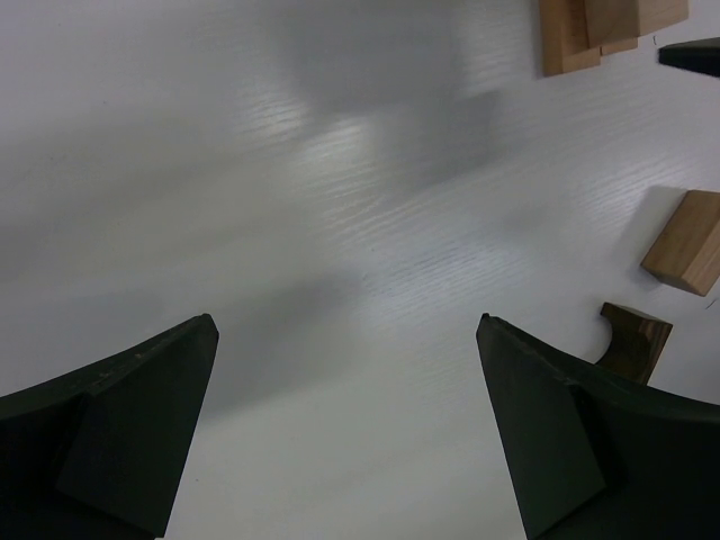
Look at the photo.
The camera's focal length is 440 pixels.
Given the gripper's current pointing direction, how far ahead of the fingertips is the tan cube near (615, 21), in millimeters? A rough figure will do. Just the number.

138

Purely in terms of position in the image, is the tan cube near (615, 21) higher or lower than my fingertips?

higher

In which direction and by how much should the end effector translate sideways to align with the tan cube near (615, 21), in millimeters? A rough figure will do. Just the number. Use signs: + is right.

+126

